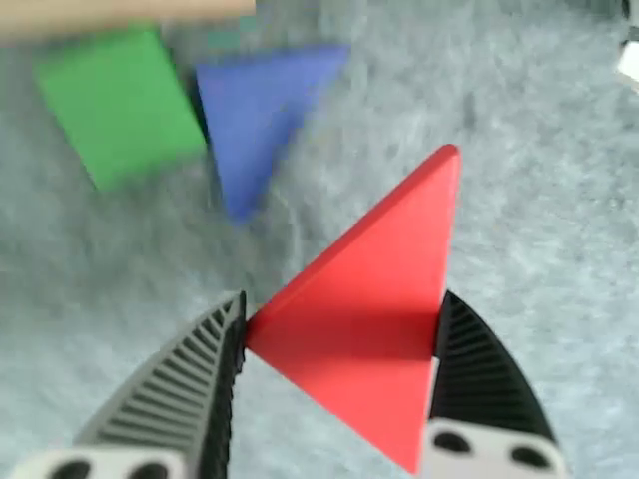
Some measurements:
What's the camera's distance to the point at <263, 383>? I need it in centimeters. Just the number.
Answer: 17.9
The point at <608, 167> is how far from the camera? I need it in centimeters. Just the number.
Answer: 16.9
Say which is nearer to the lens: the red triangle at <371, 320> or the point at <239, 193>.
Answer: red triangle at <371, 320>
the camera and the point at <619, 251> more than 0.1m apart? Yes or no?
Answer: Yes
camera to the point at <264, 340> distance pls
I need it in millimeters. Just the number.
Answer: 119
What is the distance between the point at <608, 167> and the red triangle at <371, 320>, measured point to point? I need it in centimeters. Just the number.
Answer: 11.8
